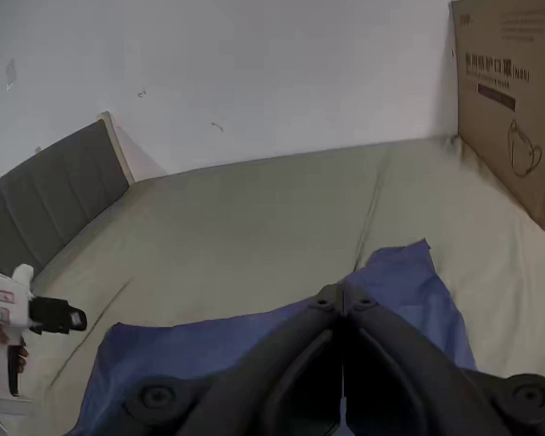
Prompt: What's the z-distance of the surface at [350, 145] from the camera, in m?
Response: 0.941 m

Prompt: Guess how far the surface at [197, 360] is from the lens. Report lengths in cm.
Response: 38.6 cm

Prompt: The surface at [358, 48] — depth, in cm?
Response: 73.4 cm

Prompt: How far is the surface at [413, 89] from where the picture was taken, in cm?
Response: 75.9 cm

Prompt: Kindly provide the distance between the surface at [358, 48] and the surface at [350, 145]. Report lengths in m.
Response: 0.357 m

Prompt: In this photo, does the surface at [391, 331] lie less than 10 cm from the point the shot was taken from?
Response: Yes

